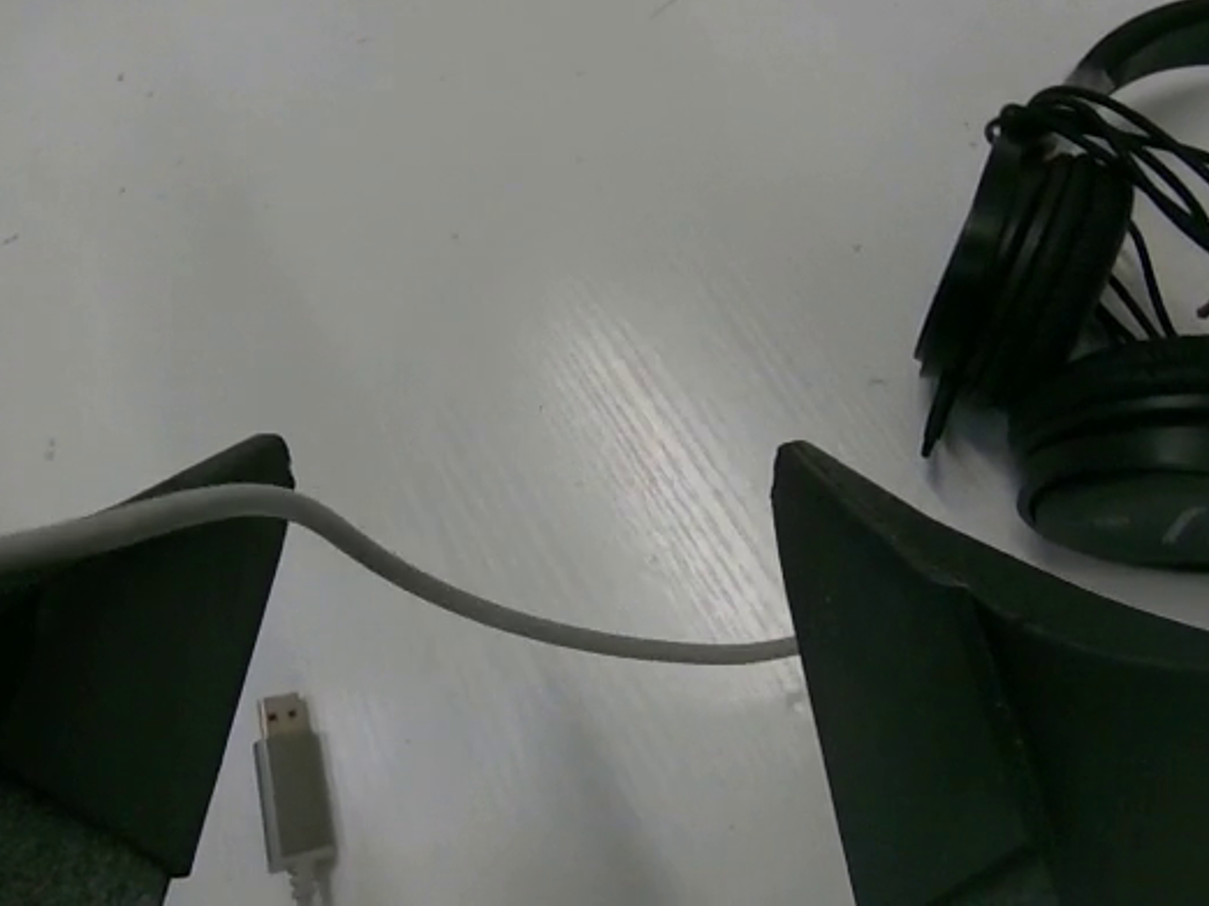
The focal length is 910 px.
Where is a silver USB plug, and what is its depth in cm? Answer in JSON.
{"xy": [290, 768], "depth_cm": 26.4}
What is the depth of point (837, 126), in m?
0.311
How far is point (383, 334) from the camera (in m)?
0.328
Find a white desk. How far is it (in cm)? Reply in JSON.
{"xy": [494, 144], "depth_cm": 35.1}
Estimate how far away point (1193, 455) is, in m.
0.182
